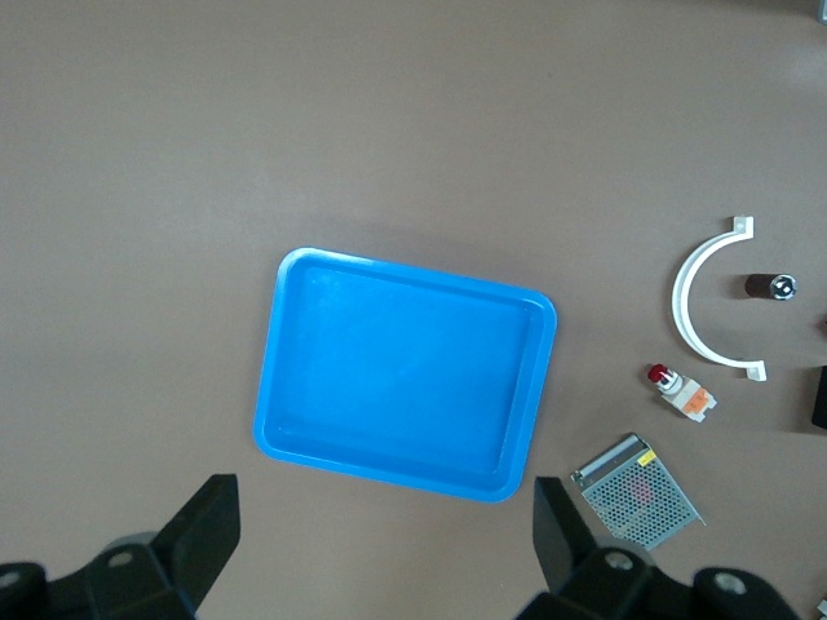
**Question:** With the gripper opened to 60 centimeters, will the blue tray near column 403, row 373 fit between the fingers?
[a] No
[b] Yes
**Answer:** b

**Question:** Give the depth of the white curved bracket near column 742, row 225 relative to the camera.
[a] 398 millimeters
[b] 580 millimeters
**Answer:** b

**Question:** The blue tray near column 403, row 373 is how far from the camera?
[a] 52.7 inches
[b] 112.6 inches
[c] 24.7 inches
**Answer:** c

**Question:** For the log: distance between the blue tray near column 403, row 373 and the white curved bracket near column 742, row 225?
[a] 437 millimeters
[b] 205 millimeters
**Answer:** a

